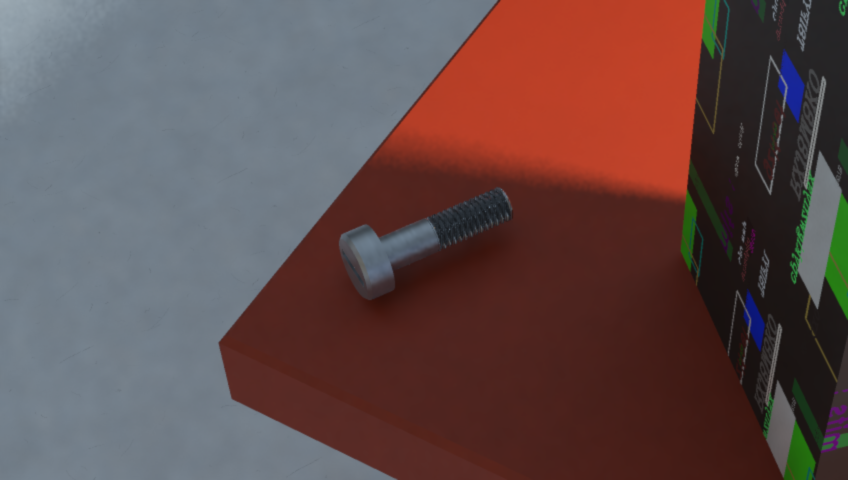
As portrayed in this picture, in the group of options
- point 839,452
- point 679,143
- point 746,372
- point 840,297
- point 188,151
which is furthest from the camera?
point 188,151

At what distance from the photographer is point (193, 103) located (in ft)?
4.629

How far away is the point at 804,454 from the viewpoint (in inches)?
15.67

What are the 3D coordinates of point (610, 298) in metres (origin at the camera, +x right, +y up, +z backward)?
(0.049, -0.015, -0.457)

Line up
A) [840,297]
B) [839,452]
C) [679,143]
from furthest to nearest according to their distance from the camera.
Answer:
1. [679,143]
2. [839,452]
3. [840,297]

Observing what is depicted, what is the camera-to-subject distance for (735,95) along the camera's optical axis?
15.37 inches

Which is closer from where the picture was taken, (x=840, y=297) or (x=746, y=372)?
(x=840, y=297)

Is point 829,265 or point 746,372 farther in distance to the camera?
point 746,372

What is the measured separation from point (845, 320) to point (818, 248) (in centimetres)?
1.6

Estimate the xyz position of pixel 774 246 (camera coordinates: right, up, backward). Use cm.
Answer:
(7.8, -0.1, -38.6)

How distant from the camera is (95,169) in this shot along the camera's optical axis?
1.369 m

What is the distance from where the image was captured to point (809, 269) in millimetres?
367

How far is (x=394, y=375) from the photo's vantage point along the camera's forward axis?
0.445 m

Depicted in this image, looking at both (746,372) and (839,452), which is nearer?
(839,452)

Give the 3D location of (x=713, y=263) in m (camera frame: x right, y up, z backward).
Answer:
(0.073, -0.006, -0.437)

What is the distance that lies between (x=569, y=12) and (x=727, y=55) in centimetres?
14.4

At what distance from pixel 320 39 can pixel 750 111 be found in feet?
3.579

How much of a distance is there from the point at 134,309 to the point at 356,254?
0.852 meters

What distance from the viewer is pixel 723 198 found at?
417mm

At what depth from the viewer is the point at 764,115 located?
37.4cm

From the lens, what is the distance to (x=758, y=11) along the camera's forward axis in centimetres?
36.3

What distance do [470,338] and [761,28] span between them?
0.416 ft

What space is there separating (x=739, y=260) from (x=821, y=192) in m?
0.067
